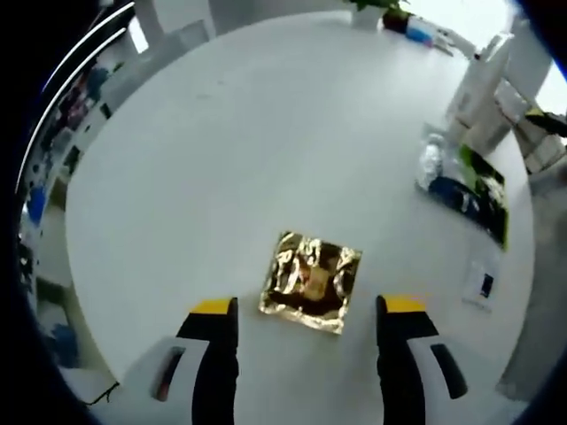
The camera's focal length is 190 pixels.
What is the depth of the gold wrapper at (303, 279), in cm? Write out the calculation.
Actual size ≈ 6.2 cm
Endpoints: (269, 269), (351, 294)
Size in the image = √((351 - 269)² + (294 - 269)²) = 86 px
Distance from the camera = focal length · actual size / size in the image = 190 · 6.2 / 86 = 13.7 cm
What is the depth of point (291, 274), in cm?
13.2
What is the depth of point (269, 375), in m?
0.104
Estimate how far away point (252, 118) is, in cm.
19.6
